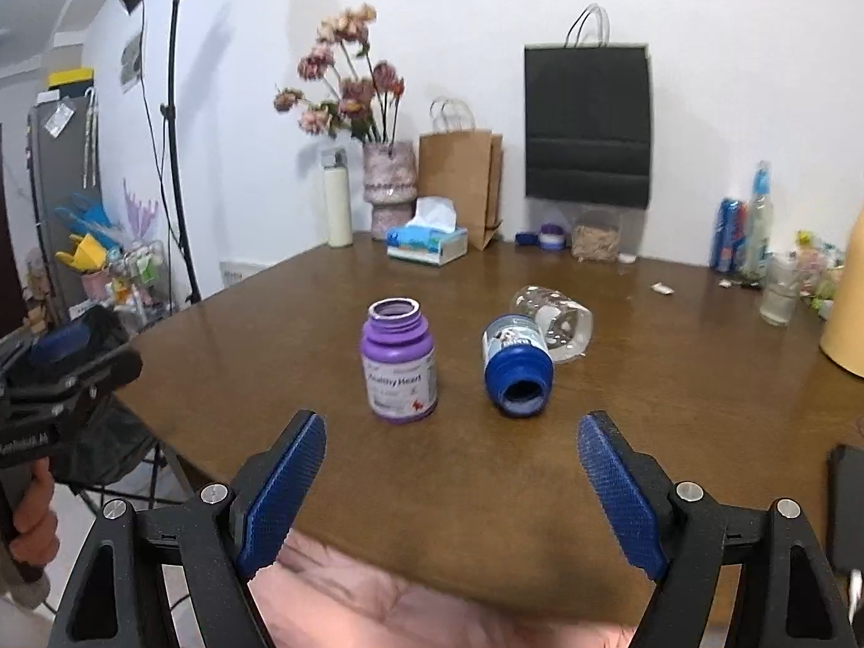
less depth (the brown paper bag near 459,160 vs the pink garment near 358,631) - the pink garment
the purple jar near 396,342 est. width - 0.059 metres
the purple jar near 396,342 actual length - 0.108 metres
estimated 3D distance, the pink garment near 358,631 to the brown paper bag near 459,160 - 0.833 metres
